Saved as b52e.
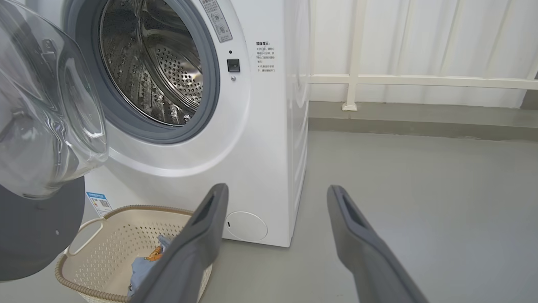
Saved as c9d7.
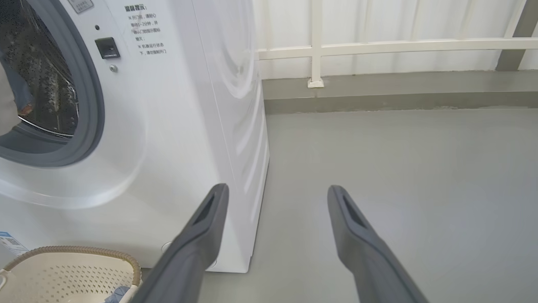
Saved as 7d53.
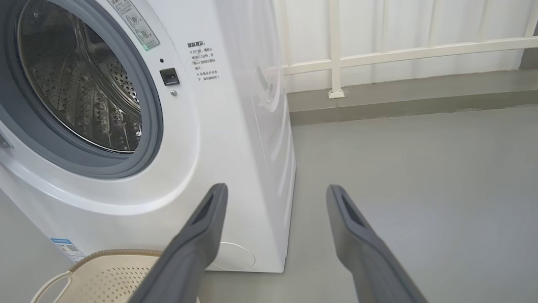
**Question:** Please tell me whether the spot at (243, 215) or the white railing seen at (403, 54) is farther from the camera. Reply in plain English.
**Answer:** Ranking the spot at (243, 215) and the white railing seen at (403, 54) by depth, the farther comes out as the white railing seen at (403, 54).

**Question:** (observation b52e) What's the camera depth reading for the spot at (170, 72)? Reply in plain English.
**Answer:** Relative to the camera, the spot at (170, 72) sits at a depth of 80.0 cm.

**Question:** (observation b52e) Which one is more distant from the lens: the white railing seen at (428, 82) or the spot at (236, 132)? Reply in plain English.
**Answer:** Between the white railing seen at (428, 82) and the spot at (236, 132), the one lying at greater depth is the white railing seen at (428, 82).

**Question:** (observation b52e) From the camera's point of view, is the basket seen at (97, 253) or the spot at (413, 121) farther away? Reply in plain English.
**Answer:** Depth comparison of the spot at (413, 121) and the basket seen at (97, 253): the farther is the spot at (413, 121).

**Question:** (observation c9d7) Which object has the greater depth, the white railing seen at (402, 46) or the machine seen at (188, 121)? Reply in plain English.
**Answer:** Comparing the machine seen at (188, 121) and the white railing seen at (402, 46), the more distant object is the white railing.

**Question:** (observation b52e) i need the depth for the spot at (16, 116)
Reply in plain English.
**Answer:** Seen from the camera, the spot at (16, 116) lies at a depth of 28.6 cm.

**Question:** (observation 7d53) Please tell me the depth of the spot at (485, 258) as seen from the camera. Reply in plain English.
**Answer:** The spot at (485, 258) has a depth from the camera of 49.9 cm.

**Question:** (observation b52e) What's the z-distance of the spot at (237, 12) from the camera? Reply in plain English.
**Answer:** The spot at (237, 12) appears at a camera distance of 37.8 cm.

